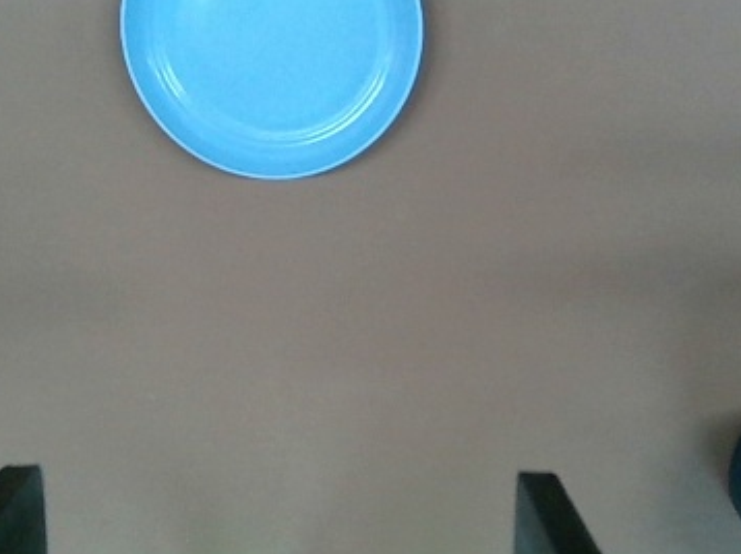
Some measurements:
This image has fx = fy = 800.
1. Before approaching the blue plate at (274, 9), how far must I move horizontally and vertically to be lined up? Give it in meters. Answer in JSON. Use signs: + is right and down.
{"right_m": -0.030, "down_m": -0.143}
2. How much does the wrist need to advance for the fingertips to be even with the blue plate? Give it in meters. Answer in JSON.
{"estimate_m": 0.392}
